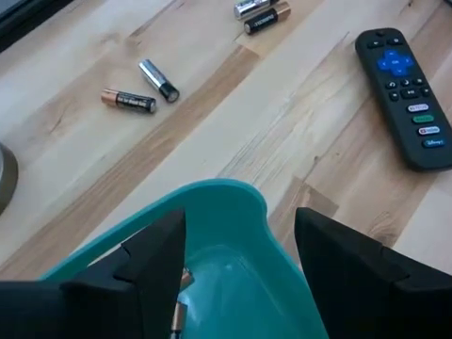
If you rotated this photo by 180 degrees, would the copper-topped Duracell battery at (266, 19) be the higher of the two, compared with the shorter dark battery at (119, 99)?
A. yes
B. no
B. no
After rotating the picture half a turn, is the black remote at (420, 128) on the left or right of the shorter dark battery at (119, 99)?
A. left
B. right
A. left
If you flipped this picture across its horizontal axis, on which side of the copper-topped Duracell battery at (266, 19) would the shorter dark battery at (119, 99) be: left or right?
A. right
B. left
B. left
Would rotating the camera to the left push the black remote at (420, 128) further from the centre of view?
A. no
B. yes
B. yes
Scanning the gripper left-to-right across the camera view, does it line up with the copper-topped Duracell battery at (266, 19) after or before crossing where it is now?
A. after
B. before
A. after
